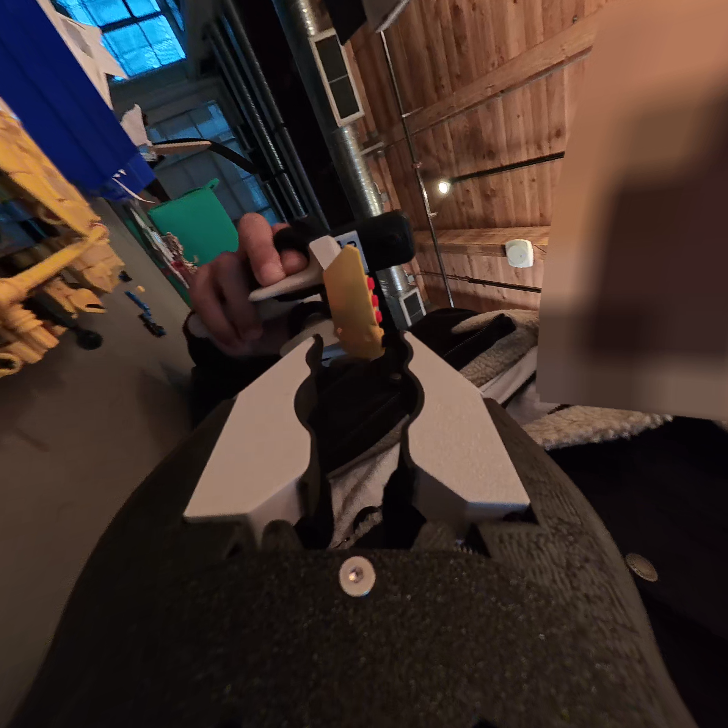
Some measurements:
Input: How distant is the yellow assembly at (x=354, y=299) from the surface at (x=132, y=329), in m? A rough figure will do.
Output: 0.28m
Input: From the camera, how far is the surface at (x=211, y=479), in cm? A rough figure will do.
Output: 7cm
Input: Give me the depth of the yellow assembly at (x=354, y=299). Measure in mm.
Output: 131mm
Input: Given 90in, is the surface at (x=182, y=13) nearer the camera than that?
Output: no
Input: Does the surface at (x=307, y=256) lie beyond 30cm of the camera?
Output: no
